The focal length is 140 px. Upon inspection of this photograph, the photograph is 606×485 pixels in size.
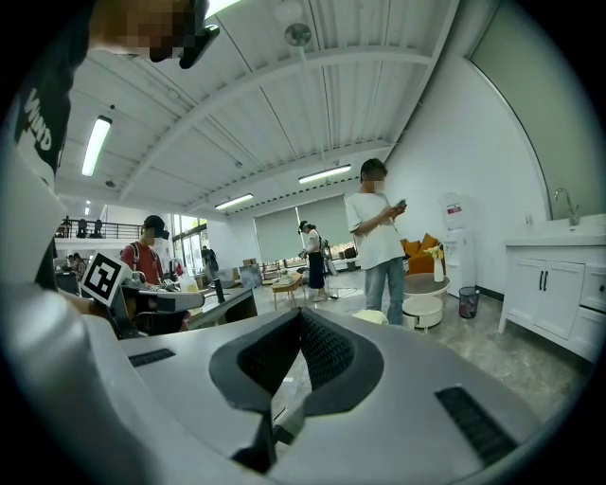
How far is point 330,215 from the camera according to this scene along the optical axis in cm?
438.9

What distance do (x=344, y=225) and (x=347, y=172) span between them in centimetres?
158.1

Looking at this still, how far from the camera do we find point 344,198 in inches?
168.67

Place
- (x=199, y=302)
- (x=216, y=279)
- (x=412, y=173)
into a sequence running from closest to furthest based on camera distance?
(x=199, y=302) → (x=216, y=279) → (x=412, y=173)

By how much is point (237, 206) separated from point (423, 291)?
506.5 centimetres

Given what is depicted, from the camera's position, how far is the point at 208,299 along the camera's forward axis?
42.68 inches

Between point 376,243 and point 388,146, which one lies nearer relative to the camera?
point 376,243

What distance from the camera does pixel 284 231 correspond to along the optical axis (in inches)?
179.78

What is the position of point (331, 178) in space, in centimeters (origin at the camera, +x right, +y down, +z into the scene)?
(81.3, -180.3, 391.9)

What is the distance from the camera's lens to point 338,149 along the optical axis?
8.309 feet

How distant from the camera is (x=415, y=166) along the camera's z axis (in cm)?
197.7

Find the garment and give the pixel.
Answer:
[372, 314]

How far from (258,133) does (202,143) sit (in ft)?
2.890

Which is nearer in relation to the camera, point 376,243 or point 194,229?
point 376,243

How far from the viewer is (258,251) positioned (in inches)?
184.93

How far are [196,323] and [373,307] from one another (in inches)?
52.08

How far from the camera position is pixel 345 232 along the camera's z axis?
435.0 centimetres

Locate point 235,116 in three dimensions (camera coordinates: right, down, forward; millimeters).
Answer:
(-895, -1617, 1418)
